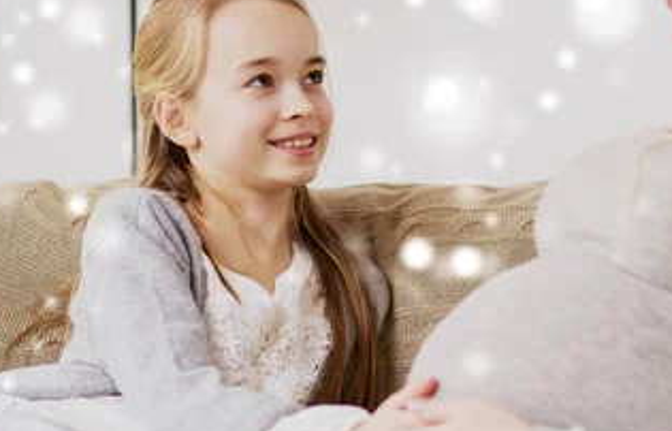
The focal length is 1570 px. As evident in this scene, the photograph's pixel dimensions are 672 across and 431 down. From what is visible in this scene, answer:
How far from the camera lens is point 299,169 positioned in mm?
1524

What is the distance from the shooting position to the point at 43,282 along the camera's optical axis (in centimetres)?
164

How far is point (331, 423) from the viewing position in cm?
120

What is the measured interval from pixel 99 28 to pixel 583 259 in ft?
5.86

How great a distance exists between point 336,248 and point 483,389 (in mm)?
549

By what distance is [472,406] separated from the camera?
1039 mm

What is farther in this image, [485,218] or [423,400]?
[485,218]

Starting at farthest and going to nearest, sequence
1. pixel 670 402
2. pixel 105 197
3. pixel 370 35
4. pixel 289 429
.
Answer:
pixel 370 35 > pixel 105 197 > pixel 289 429 > pixel 670 402

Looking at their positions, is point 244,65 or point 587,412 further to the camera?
point 244,65

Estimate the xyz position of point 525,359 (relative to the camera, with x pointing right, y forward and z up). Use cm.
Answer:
(13, 106, -10)

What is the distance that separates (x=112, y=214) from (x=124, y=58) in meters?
1.28

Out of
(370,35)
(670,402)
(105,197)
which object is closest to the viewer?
(670,402)

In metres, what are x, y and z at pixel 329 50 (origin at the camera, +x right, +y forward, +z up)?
(-0.01, 2.44, 0.26)

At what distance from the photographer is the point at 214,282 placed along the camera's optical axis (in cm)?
148

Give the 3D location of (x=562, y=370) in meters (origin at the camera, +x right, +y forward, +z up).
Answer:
(0.15, 1.04, -0.10)

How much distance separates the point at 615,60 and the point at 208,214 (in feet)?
2.58

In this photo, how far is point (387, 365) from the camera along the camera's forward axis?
158 centimetres

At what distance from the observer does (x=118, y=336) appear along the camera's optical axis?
1.37 m

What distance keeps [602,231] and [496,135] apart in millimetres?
1172

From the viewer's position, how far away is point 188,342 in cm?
135

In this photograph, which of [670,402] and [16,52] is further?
[16,52]

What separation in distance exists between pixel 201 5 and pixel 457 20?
0.80 m

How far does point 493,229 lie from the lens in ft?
5.28
